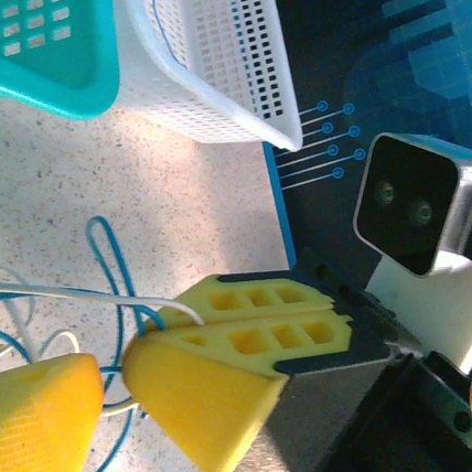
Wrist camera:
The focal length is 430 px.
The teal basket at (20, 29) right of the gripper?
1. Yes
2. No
2
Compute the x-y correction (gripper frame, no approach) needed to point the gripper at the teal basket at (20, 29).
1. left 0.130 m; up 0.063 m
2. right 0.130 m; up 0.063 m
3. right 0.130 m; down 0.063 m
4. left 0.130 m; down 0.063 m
1
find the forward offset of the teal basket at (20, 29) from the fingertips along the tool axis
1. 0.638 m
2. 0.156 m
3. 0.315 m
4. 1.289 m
2
